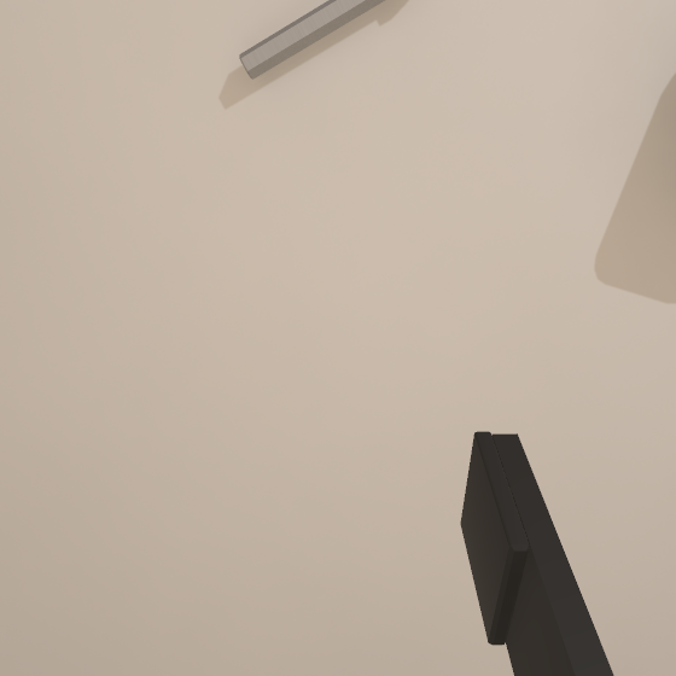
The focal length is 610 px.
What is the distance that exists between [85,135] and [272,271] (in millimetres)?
71

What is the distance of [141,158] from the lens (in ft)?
0.631

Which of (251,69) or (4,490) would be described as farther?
(4,490)

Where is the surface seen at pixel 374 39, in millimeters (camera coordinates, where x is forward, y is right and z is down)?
(181, 11, -88)

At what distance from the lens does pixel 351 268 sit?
0.649 ft

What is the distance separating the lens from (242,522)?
0.222 metres

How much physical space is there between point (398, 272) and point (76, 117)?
0.365ft

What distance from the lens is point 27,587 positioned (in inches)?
9.15

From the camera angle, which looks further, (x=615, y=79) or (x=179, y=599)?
(x=179, y=599)

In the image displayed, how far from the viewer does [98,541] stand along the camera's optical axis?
8.91 inches

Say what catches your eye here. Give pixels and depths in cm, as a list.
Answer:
- hex key [302,34]: 17.5 cm

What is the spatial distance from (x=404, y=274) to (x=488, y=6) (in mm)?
81

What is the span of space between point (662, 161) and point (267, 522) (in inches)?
6.91

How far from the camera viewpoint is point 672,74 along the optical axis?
0.180 meters

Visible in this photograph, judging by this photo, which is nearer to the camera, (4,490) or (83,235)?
(83,235)

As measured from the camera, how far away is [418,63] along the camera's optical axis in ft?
0.597

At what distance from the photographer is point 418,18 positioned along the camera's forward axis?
0.179 meters

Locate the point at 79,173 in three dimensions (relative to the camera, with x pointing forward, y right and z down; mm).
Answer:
(194, -82, -52)
